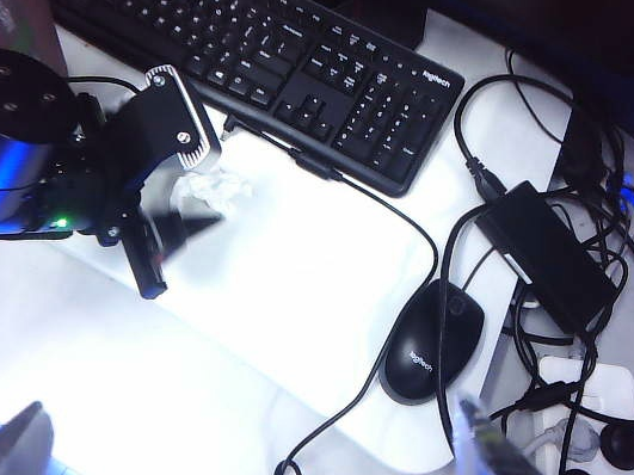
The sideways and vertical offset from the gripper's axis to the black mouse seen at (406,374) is 0.084 m right and 0.255 m down.
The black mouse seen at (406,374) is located 0.351 m from the end effector's fingertips.
